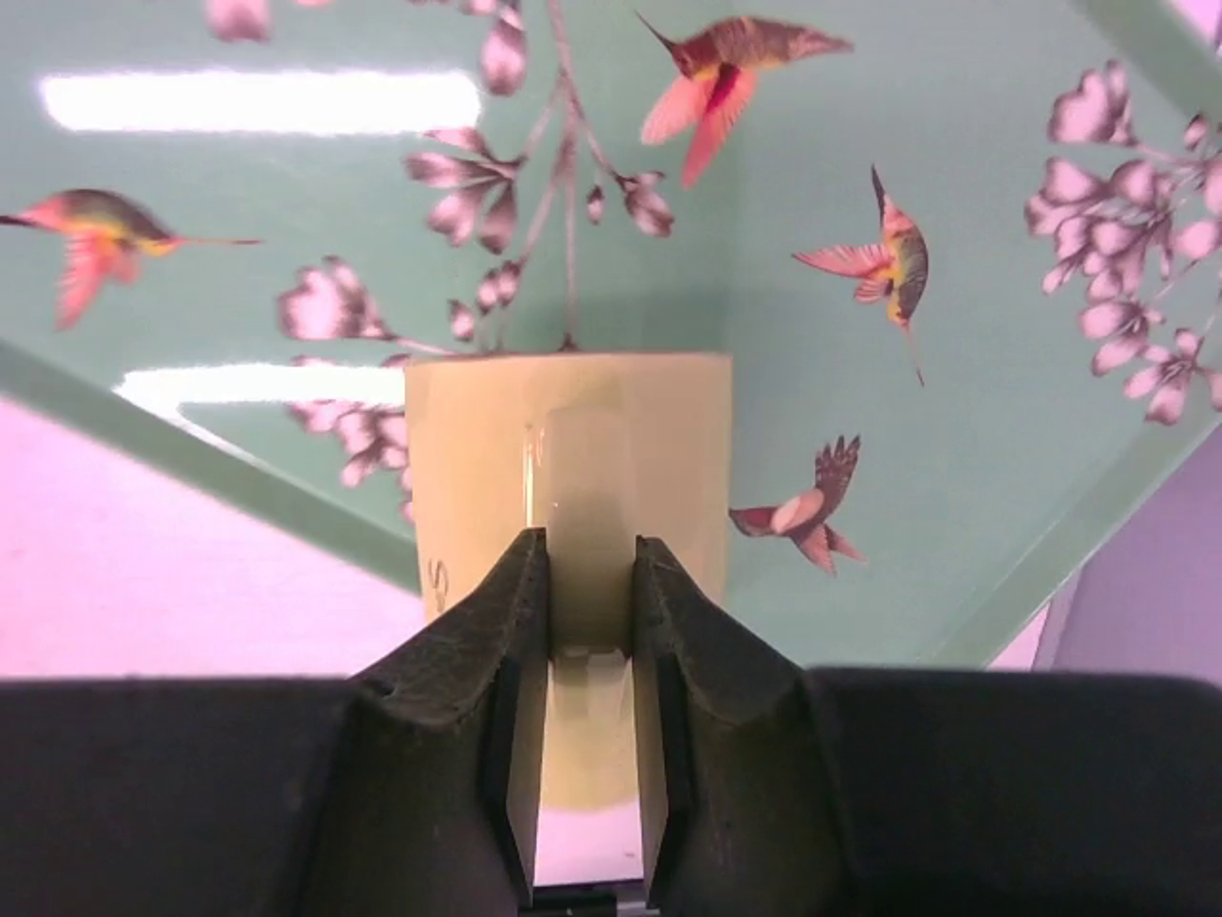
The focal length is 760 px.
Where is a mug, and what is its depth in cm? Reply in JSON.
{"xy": [600, 449], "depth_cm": 13.9}
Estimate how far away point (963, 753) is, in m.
0.03
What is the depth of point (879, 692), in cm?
3.4
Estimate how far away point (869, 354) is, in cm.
28.3
